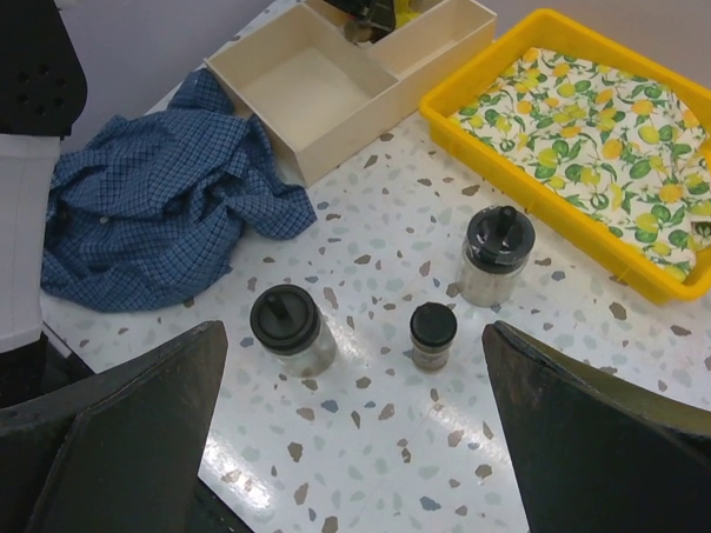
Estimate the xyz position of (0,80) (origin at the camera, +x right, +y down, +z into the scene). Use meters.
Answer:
(-0.222, -0.116, 0.290)

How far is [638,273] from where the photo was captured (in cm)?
46.1

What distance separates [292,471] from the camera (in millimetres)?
458

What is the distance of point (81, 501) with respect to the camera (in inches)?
2.88

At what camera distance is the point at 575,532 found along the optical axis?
0.086 m

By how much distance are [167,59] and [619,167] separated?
2.159ft

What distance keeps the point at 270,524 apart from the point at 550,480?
417mm

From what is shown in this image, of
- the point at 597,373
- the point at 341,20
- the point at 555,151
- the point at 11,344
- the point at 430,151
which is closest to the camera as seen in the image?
the point at 597,373

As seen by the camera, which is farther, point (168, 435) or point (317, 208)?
point (317, 208)

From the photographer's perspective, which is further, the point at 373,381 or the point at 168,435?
the point at 373,381

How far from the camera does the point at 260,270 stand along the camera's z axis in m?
0.565

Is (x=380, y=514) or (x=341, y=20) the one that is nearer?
(x=380, y=514)

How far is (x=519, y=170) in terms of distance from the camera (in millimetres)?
517

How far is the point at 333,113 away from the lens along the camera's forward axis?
654 mm

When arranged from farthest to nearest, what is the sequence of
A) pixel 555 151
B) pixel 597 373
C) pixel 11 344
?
1. pixel 555 151
2. pixel 11 344
3. pixel 597 373

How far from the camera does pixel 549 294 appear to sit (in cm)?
51.1

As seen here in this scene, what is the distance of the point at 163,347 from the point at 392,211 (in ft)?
1.584

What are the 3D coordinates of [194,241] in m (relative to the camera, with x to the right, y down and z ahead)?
(-0.182, -0.028, 0.524)

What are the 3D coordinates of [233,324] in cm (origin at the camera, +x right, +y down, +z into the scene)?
(-14.2, 6.7, 53.7)

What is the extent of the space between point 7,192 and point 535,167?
52.6 cm

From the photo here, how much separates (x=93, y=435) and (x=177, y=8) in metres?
0.775

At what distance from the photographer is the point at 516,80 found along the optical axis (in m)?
0.624

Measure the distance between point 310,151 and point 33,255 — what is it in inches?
12.08
